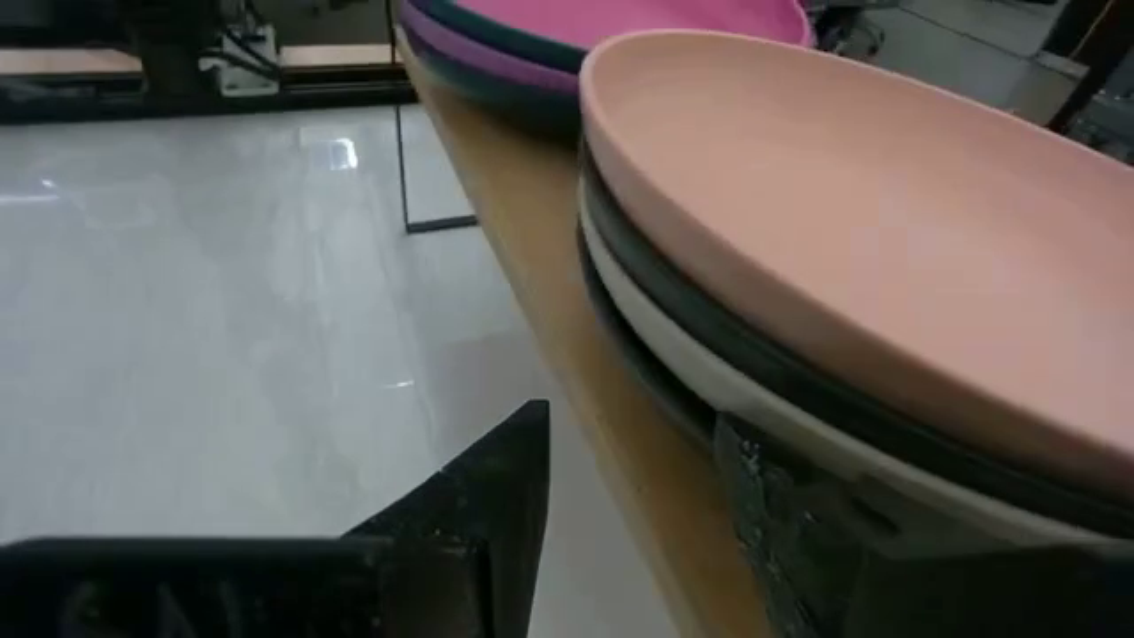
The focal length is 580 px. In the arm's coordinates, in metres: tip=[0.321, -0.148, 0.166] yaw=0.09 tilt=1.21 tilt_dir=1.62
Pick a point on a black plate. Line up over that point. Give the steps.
Black plate: pixel (612, 204)
Where the gripper would land: below the image
Error right in the image ≈ -0.005 m
Error up in the image ≈ 0.034 m
Image right, in the arm's axes = (cos(yaw), sin(yaw)) = (cos(0.09), sin(0.09)) = (0.996, 0.090)
Image up, in the arm's axes = (-sin(yaw), cos(yaw)) = (-0.090, 0.996)
Move = error right · image right + error up · image up = -0.005 · (0.996, 0.090) + 0.034 · (-0.090, 0.996) = (-0.008, 0.033) m
Target = tip + move = (0.321, -0.148) + (-0.008, 0.033) = (0.313, -0.115) m
Length of the move = √((-0.008)² + 0.033²) = 0.034 m
Lined up before the move (within 0.02 m)? 0.034 ≥ 0.02, so no
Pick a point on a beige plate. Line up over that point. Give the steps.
Beige plate: pixel (652, 326)
Where the gripper would land: below the image
Error right in the image ≈ 0.004 m
Error up in the image ≈ 0.013 m
Image right, in the arm's axes = (cos(yaw), sin(yaw)) = (cos(0.09), sin(0.09)) = (0.996, 0.090)
Image up, in the arm's axes = (-sin(yaw), cos(yaw)) = (-0.090, 0.996)
Move = error right · image right + error up · image up = 0.004 · (0.996, 0.090) + 0.013 · (-0.090, 0.996) = (0.003, 0.013) m
Target = tip + move = (0.321, -0.148) + (0.003, 0.013) = (0.324, -0.135) m
Length of the move = √(0.003² + 0.013²) = 0.013 m
Lined up before the move (within 0.02 m)? 0.013 < 0.02, so yes
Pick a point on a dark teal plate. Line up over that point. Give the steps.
Dark teal plate: pixel (521, 107)
Where the gripper would land: below the image
Error right in the image ≈ -0.029 m
Error up in the image ≈ 0.147 m
Image right, in the arm's axes = (cos(yaw), sin(yaw)) = (cos(0.09), sin(0.09)) = (0.996, 0.090)
Image up, in the arm's axes = (-sin(yaw), cos(yaw)) = (-0.090, 0.996)
Move = error right · image right + error up · image up = -0.029 · (0.996, 0.090) + 0.147 · (-0.090, 0.996) = (-0.042, 0.144) m
Target = tip + move = (0.321, -0.148) + (-0.042, 0.144) = (0.279, -0.004) m
Length of the move = √((-0.042)² + 0.144²) = 0.150 m
Lined up before the move (within 0.02 m)? 0.150 ≥ 0.02, so no
